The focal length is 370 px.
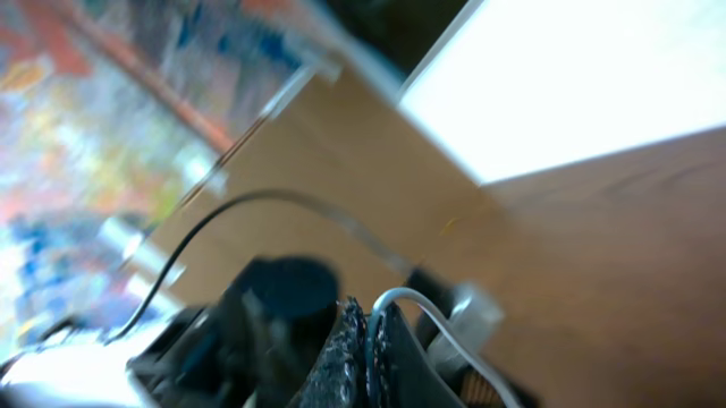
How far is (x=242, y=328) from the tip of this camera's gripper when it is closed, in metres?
0.15

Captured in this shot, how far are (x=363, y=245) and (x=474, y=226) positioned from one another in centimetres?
30.3

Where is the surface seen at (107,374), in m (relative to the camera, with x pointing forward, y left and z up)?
(0.266, 0.184, -0.126)

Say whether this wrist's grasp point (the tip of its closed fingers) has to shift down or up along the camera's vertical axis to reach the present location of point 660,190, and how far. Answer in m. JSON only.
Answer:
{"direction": "up", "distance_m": 0.050}

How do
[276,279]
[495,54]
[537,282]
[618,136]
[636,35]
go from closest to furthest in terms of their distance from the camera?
[276,279], [636,35], [537,282], [618,136], [495,54]

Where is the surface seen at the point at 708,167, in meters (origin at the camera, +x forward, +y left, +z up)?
(0.460, -0.440, 0.044)

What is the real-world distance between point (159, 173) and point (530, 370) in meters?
0.94

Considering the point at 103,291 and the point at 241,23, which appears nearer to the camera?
the point at 103,291

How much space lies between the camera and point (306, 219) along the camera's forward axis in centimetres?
101.2

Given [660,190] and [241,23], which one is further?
[241,23]

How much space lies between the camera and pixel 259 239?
0.98 metres

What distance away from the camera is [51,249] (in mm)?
895

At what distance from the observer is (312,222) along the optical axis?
3.323 feet

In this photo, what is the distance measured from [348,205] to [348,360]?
968mm

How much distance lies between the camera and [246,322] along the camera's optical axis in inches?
8.45

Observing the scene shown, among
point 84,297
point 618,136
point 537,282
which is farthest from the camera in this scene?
point 84,297

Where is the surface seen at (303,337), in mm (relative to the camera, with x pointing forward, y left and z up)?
(201, 31, -74)

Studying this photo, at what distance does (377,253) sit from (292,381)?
0.83 metres

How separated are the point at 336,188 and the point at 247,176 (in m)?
0.24

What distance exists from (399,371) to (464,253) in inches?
33.11

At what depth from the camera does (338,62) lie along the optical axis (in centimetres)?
109.1

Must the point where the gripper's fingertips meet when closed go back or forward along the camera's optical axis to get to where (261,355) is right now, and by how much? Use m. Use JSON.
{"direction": "forward", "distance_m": 0.118}

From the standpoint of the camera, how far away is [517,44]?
2.085 feet

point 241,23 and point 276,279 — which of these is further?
point 241,23

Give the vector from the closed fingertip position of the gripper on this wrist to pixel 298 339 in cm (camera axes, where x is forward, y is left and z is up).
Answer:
(10.6, 3.3, -4.0)

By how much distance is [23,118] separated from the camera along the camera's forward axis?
2.995 feet

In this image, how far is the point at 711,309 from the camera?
0.34 metres
